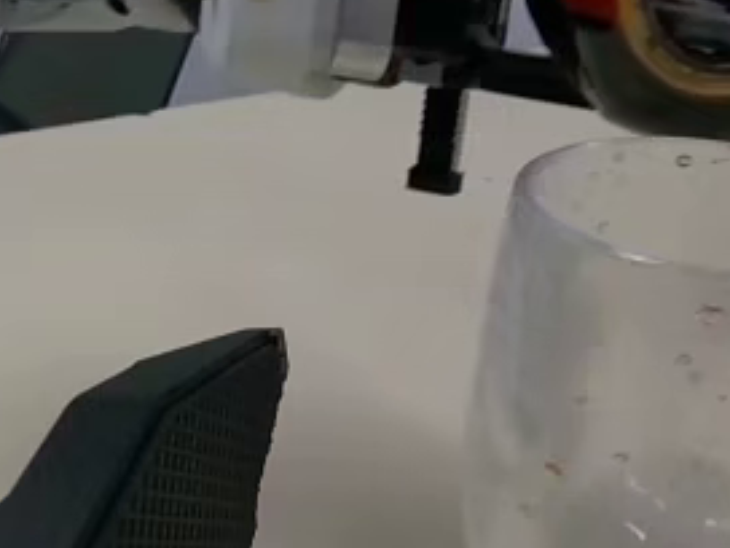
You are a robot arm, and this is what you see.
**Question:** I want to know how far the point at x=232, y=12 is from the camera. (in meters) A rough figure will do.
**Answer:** Around 0.18 m.

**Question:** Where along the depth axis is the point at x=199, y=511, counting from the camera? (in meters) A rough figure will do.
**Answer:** Depth: 0.08 m.

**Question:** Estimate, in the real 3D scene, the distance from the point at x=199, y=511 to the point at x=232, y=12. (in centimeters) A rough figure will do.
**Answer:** It comes to 12 cm.

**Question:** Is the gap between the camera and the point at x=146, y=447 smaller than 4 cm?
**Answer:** No

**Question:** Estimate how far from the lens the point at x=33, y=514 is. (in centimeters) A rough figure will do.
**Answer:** About 7 cm.

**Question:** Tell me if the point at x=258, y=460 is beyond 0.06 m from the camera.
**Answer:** Yes

